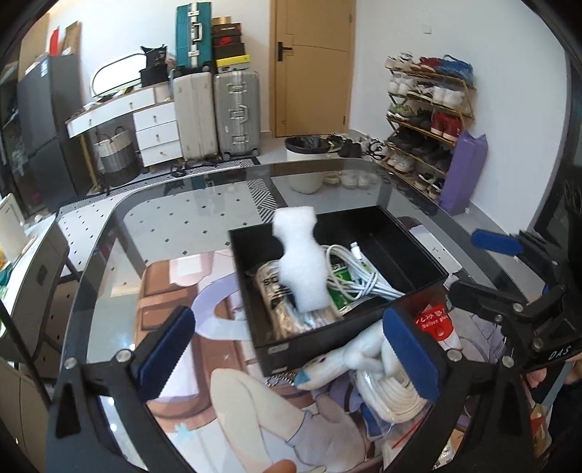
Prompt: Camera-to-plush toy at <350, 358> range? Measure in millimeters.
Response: 135

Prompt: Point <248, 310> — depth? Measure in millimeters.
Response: 145

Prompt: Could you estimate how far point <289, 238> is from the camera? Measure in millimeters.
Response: 190

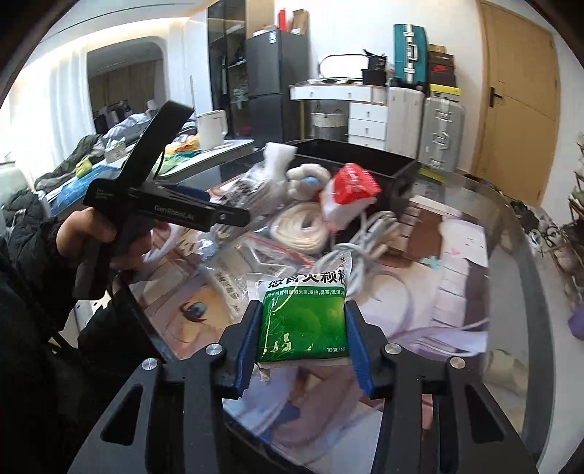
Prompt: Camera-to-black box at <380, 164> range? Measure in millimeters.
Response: 310

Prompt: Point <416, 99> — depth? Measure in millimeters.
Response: 1306

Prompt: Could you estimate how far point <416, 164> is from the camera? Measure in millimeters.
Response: 270

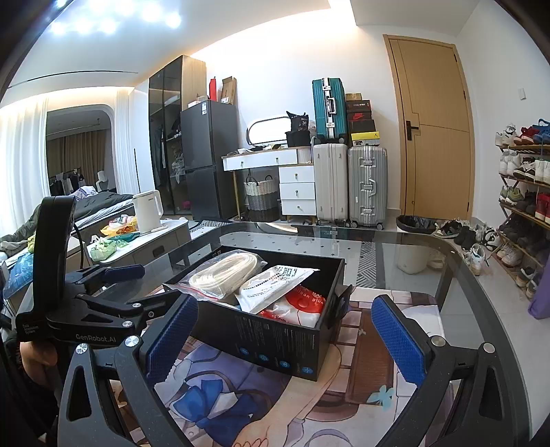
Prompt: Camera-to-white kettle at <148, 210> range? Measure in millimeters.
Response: 997

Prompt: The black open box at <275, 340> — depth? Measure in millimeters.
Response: 159

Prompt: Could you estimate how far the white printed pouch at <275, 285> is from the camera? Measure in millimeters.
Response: 197

